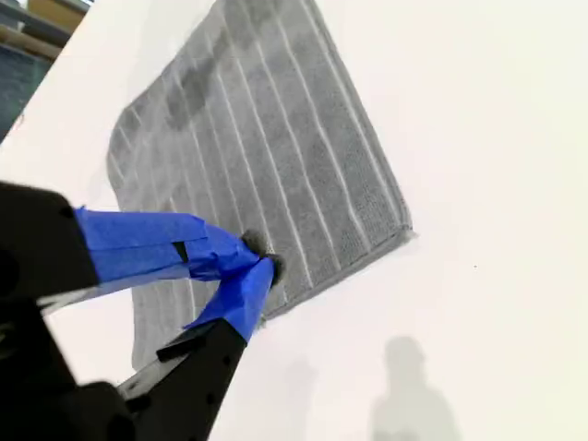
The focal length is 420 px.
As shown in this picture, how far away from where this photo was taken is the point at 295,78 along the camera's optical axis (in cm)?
30.0

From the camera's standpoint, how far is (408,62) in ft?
0.83

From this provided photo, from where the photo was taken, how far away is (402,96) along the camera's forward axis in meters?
0.25

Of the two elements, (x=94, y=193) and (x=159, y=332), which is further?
(x=94, y=193)

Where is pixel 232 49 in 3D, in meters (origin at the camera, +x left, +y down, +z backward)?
(0.052, -0.145, -0.354)

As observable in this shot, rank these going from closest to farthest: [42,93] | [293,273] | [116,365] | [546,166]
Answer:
[546,166]
[293,273]
[116,365]
[42,93]

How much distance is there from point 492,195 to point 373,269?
7.5 centimetres

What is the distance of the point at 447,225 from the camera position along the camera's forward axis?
22.1cm

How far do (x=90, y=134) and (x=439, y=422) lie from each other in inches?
18.94

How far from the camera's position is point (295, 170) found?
28.6 cm

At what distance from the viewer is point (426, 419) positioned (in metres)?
0.21

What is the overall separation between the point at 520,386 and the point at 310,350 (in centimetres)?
11.7

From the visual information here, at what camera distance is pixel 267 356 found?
11.03 inches

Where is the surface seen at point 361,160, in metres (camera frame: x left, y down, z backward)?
(-0.041, -0.037, -0.255)

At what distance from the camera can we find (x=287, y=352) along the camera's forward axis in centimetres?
27.1

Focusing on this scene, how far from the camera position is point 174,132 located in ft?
1.27

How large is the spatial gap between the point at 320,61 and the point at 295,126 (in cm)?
4.8

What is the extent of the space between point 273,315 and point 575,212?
0.596 ft

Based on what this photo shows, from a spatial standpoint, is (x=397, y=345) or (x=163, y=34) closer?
(x=397, y=345)

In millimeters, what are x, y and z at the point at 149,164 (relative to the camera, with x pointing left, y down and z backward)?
(141, -54, -409)

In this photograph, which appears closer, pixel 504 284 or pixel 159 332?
pixel 504 284

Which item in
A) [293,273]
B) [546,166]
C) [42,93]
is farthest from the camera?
[42,93]

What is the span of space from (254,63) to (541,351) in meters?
0.27
